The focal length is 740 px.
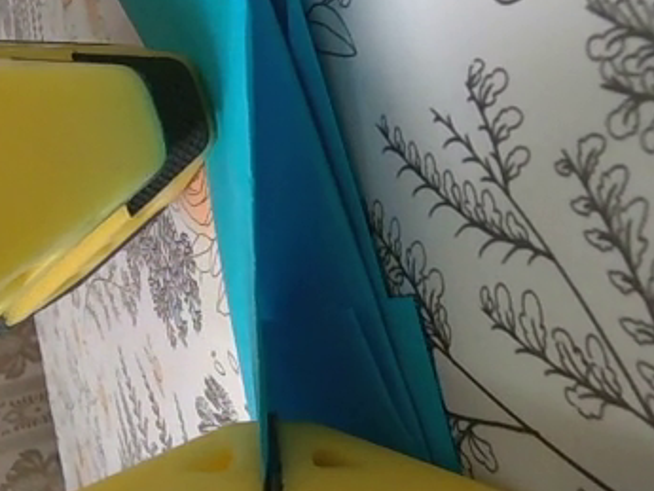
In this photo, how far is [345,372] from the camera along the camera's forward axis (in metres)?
0.09

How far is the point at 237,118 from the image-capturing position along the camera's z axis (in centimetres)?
10.5

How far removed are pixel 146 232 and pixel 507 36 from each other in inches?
5.69

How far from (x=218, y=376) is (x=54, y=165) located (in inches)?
2.98

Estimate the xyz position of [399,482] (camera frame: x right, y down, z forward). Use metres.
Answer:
(0.007, 0.023, 0.076)

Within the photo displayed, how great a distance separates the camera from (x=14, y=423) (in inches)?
27.85

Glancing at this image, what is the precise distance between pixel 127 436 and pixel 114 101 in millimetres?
216

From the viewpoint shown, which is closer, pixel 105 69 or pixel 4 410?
pixel 105 69

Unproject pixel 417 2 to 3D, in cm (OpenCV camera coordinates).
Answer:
(0.9, -2.4, 7.1)

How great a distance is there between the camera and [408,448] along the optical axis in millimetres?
88

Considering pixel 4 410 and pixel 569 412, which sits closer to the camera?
pixel 569 412

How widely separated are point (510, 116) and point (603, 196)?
1.1 cm

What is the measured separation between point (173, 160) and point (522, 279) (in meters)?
0.06

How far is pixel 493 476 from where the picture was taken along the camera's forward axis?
0.259ft

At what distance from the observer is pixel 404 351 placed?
0.09 m

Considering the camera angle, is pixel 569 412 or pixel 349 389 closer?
pixel 569 412

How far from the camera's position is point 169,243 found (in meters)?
0.17

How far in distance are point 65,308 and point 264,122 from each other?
33.5cm

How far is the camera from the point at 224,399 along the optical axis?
0.16 m

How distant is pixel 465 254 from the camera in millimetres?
74

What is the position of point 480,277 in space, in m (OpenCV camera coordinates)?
(0.015, 0.003, 0.073)

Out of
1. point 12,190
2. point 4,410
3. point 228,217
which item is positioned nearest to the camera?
point 12,190

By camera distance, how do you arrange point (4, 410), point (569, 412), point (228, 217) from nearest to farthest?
point (569, 412) < point (228, 217) < point (4, 410)
